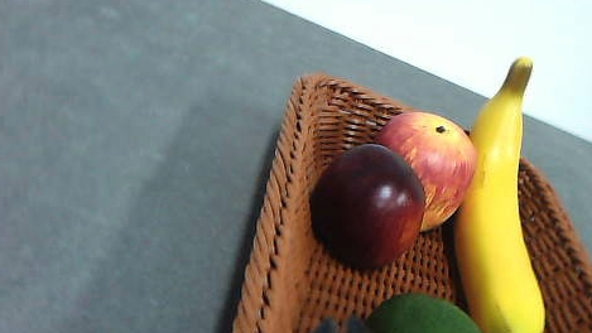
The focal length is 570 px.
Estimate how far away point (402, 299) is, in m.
0.247
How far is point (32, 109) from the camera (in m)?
0.330
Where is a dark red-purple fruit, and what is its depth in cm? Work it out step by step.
Pixel: (366, 199)
Opposite edges: (325, 244), (412, 169)
Size in the image = √((412 - 325)² + (244 - 169)²) = 115 px
Real size ≈ 6.3 cm
Distance = focal length · real size / size in the image = 570 · 6.3 / 115 = 31.2 cm
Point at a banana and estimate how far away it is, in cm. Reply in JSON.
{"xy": [501, 288], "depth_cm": 30.9}
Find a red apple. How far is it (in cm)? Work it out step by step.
Pixel: (437, 146)
Opposite edges: (409, 112), (458, 207)
Size in the image = √((458 - 409)² + (207 - 112)²) = 107 px
Real size ≈ 6.8 cm
Distance = focal length · real size / size in the image = 570 · 6.8 / 107 = 36.2 cm
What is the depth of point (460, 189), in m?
0.354
